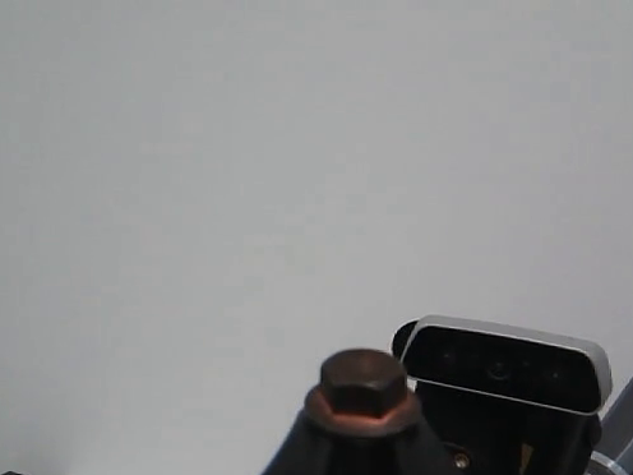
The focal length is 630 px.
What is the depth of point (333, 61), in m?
0.654
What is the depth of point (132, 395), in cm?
79.0
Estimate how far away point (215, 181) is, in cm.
71.1
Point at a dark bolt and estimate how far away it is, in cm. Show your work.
Location: (364, 382)
Edges: (320, 383), (406, 383)
Size in the image = 406 - 320 = 86 px
Actual size ≈ 1.3 cm
Distance from the camera = focal length * actual size / size in the image = 630 * 1.3 / 86 = 9.5 cm
